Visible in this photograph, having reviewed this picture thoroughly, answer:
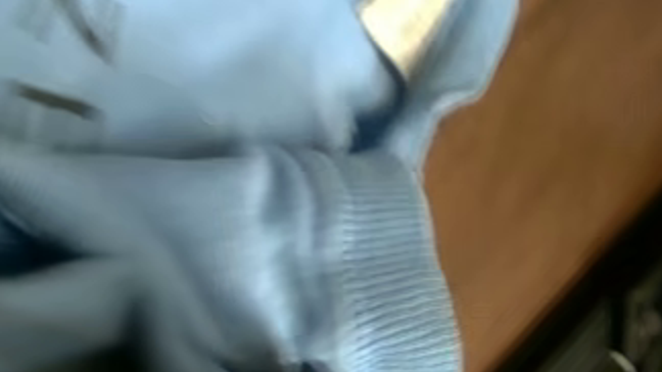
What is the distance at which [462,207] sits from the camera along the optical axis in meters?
0.29

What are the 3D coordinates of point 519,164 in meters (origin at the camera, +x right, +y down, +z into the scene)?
(0.082, -0.010, 0.312)

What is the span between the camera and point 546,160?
1.076ft

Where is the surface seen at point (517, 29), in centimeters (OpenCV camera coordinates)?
(7.0, -6.0, 26.6)

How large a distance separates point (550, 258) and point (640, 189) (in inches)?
3.32

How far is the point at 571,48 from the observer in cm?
29.9

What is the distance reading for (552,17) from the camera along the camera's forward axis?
0.917ft

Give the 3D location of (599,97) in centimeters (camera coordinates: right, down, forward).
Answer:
(12.5, -4.3, 33.8)

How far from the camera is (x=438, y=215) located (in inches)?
11.20

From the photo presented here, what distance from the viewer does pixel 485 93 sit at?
0.885 ft

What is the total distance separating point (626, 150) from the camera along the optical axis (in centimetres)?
38.3

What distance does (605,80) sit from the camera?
13.14 inches

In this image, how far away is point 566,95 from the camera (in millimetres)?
315
